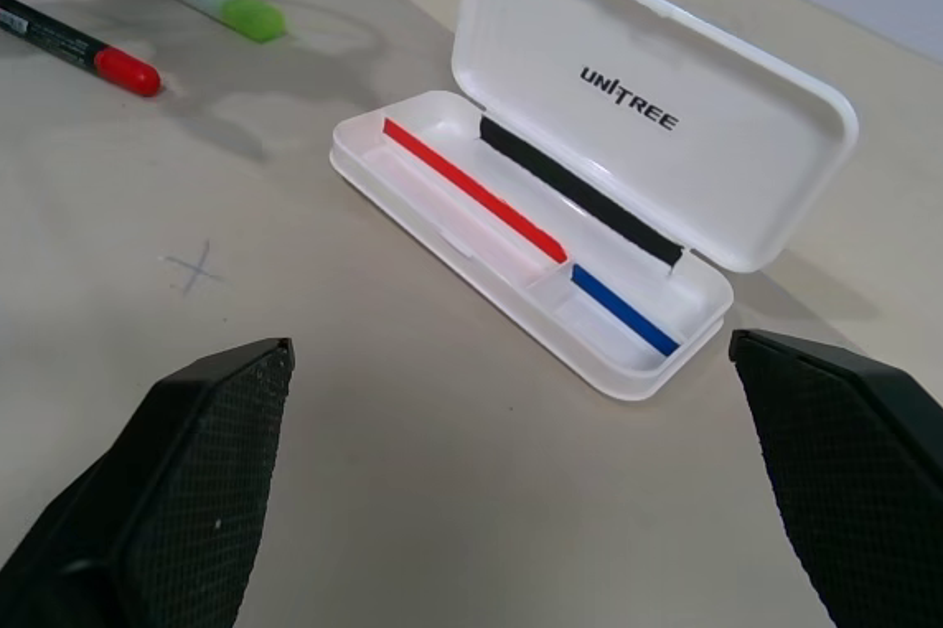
If the slim red marker at (x=394, y=129) and the light green marker at (x=248, y=14) traded places, would the slim red marker at (x=394, y=129) end up to the right or left of the light green marker at (x=248, y=14)? Return JSON. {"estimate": "left"}
In a selfie-style mirrored version of this photo, is the case at (x=713, y=140) on the right side? Return JSON. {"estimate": "no"}
Seen from the camera, is the motion left or right when the hand shifts sideways from where the light green marker at (x=248, y=14) is to where the slim red marker at (x=394, y=129) is? Return JSON. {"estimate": "right"}
